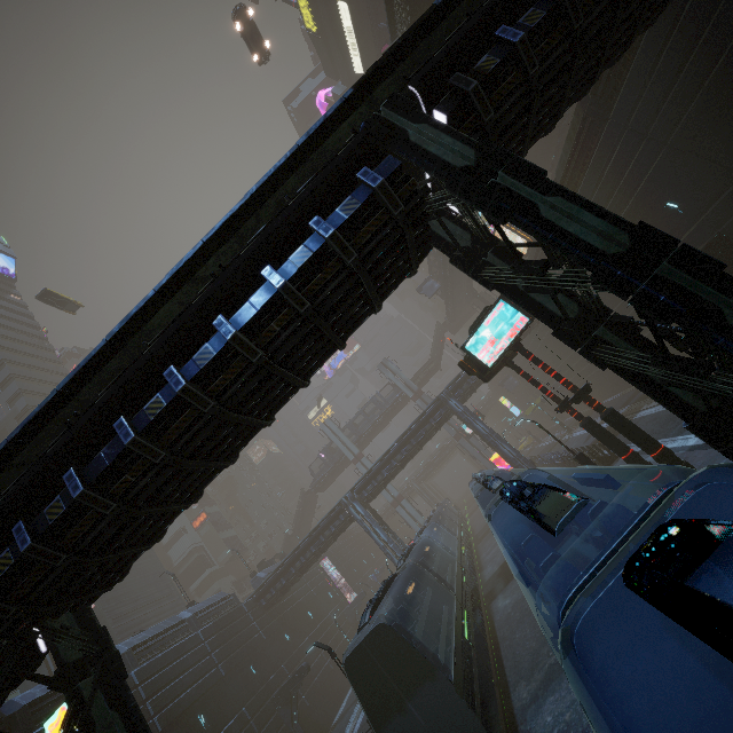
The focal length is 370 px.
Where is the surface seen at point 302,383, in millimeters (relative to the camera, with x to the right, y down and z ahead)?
(-1520, 397, 8766)

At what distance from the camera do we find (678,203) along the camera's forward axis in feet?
59.8

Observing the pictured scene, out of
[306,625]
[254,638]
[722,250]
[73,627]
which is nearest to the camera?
[73,627]

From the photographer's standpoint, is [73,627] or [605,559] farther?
[73,627]

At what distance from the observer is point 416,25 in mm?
6875

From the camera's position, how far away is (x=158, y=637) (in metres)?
25.5

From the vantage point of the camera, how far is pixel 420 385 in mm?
63875

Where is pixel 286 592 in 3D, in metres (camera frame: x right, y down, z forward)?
(-7.73, 21.97, 35.59)

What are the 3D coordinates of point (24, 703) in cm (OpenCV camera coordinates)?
(-1667, 1645, 1788)

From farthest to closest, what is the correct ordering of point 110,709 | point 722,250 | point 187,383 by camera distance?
point 722,250 > point 110,709 > point 187,383

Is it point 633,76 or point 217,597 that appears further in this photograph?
point 217,597

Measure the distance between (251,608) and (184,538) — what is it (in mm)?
39011

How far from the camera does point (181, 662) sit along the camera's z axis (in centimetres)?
2469

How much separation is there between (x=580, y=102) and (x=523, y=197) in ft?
60.1

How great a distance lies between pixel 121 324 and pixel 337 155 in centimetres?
523

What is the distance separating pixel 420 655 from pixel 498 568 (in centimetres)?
2174

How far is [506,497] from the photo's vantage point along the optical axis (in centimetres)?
795

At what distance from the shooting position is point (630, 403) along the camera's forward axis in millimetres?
30250

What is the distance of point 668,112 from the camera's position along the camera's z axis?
15383mm

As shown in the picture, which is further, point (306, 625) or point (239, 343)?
point (306, 625)

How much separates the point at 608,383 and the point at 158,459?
4235 centimetres

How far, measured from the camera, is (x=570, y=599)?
343 cm

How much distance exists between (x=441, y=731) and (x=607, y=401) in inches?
1483
